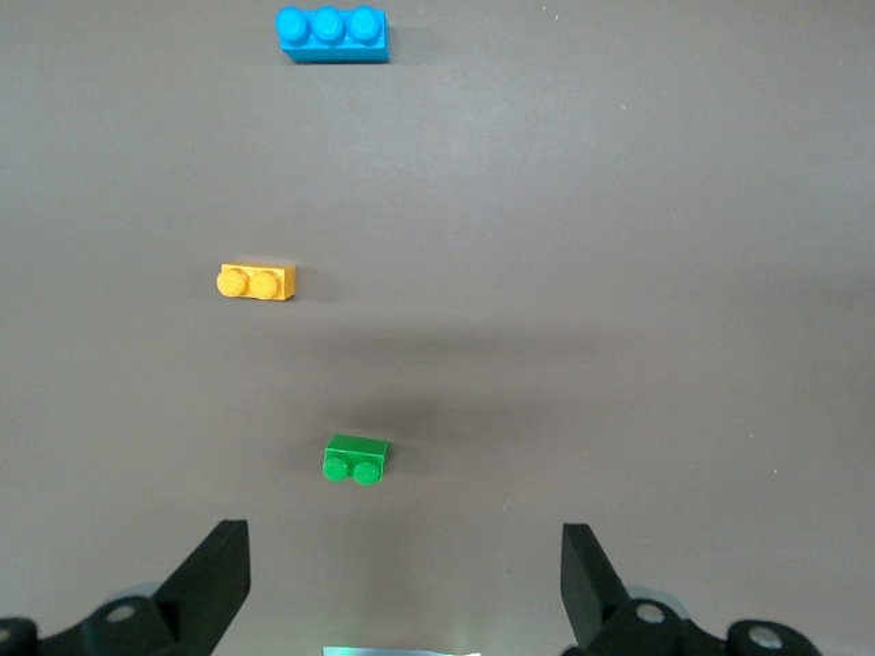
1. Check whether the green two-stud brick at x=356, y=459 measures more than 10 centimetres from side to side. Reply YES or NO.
NO
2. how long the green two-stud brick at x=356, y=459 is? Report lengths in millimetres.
63 millimetres
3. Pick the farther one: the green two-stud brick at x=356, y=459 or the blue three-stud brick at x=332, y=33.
The green two-stud brick
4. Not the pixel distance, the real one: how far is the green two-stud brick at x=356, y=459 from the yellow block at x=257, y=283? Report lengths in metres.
0.202 metres
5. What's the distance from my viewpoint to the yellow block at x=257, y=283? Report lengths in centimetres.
50.9 centimetres
